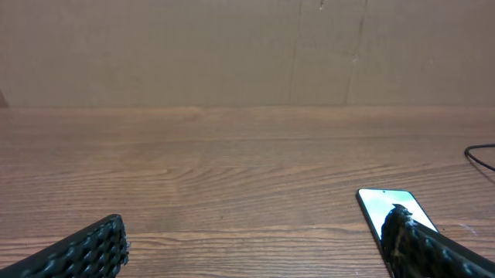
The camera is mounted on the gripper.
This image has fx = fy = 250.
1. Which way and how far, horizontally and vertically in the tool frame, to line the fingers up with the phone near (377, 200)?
0.170 metres to the right / 0.146 metres down.
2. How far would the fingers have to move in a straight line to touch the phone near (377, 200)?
0.295 metres.
